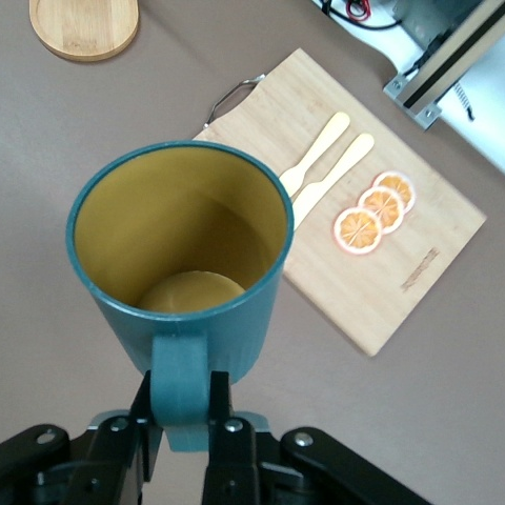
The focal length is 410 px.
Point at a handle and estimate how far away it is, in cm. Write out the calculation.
Position in the image: (179, 378)
Opposite edges: (150, 392), (208, 392)
Size in pixels = 208 − 150 = 58 px
Actual size ≈ 1.8 cm
Depth = focal length × actual size / size in pixels = 410 × 1.8 / 58 = 12.7 cm
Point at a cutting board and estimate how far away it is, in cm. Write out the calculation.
Position in the image: (368, 291)
Opposite edges: (232, 109), (429, 288)
Size in pixels = √((429 − 232)² + (288 − 109)²) = 266 px
Actual size ≈ 32.5 cm
Depth = focal length × actual size / size in pixels = 410 × 32.5 / 266 = 50.1 cm
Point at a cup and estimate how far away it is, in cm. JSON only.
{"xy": [179, 231], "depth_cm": 21.3}
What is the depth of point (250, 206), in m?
0.183
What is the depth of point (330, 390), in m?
0.462
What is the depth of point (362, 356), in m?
0.474
